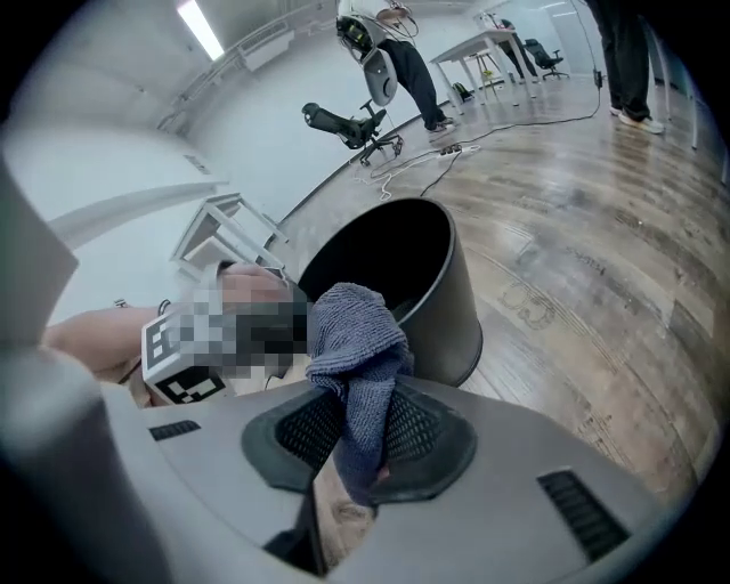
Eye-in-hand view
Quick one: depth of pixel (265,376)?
About 529 millimeters
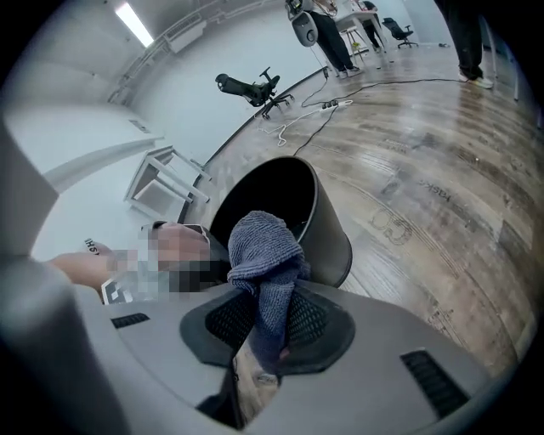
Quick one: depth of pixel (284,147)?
About 836 millimeters
